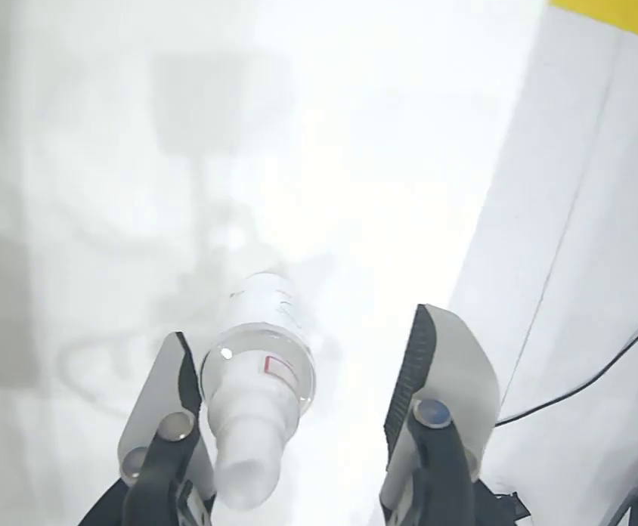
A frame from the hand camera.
deeper object, the spot at (493, 325) vs the spot at (357, 337): The spot at (493, 325).
the spot at (147, 230) camera distance: 7.5 inches.
the spot at (478, 93) distance from viewpoint: 7.5 inches.
distance camera to the spot at (509, 50): 7.4 inches.
